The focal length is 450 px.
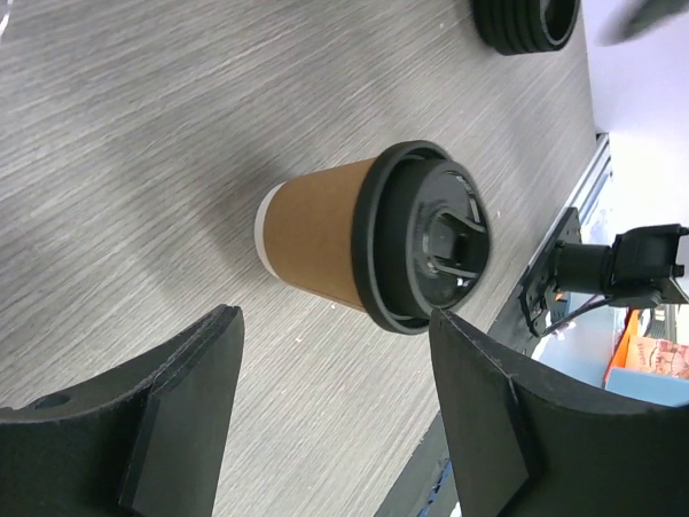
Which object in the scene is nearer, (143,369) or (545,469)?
(545,469)

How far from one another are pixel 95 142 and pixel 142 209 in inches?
1.32

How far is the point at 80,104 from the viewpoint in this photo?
0.602 ft

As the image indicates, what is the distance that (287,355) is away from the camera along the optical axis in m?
0.27

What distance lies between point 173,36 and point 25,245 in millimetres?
114

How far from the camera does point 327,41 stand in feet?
0.92

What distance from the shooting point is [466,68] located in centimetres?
40.2

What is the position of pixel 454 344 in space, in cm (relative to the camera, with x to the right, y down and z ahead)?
(2.9, 2.2, 11.7)

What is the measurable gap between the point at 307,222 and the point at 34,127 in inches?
4.49

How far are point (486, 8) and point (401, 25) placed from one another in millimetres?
109

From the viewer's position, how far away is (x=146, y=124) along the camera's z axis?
204 millimetres

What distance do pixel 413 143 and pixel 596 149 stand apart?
2.151ft

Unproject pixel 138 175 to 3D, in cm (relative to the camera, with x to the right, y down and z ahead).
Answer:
(-9.3, -3.7, 20.3)

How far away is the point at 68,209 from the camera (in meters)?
0.18

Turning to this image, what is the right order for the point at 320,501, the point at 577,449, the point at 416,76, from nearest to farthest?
1. the point at 577,449
2. the point at 320,501
3. the point at 416,76

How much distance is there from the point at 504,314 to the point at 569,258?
0.13m

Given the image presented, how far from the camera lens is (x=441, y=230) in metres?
0.20

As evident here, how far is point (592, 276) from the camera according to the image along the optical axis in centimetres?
53.1

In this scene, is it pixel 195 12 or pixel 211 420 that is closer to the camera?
pixel 211 420

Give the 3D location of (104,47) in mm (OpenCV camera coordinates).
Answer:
(-101, -89, 189)

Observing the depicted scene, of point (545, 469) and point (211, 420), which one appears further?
point (211, 420)

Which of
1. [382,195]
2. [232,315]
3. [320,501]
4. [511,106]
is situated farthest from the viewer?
[511,106]

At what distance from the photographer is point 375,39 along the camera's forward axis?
31.2 cm
